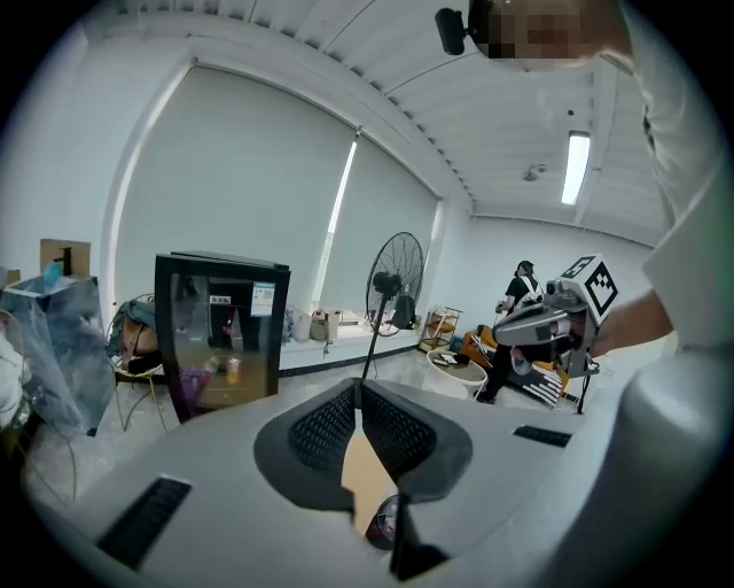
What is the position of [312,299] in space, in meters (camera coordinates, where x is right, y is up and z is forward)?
(-0.486, -0.040, 1.658)

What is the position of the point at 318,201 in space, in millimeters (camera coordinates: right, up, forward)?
(-390, 832, 1405)

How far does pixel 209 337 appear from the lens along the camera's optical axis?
1.314 feet

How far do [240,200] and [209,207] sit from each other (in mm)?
231

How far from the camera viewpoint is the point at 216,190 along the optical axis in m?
0.893

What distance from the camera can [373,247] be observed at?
191.4cm

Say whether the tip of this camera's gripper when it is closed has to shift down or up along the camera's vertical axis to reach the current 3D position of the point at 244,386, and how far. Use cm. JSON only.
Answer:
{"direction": "down", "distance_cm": 27.7}

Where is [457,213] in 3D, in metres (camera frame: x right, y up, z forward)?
(1.591, 1.379, 2.536)

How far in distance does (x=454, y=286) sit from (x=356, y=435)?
10.386ft

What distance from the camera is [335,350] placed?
169.4cm

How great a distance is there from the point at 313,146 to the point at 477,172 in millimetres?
2271

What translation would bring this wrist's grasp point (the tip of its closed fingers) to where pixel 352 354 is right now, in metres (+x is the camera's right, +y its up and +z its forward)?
(-0.114, -0.605, 1.754)

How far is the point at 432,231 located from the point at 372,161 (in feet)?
4.830

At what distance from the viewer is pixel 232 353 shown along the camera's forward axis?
1.508 ft

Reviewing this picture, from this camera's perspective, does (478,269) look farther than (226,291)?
Yes

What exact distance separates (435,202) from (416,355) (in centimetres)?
242.7

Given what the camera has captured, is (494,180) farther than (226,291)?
Yes

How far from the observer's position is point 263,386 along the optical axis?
55.3cm

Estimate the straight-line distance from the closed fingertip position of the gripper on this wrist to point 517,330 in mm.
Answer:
207

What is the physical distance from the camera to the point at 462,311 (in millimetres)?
2877

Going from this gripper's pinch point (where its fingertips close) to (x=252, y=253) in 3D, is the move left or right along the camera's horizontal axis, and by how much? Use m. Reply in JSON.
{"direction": "left", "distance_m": 0.862}

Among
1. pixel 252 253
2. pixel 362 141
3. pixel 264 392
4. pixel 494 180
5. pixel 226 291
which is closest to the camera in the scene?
pixel 226 291

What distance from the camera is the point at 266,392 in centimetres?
56.4

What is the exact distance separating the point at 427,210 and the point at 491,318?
216.2cm

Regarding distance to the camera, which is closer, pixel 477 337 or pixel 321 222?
pixel 321 222

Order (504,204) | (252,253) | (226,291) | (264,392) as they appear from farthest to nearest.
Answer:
(504,204) > (252,253) > (264,392) > (226,291)

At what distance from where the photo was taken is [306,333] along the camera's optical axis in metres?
1.423
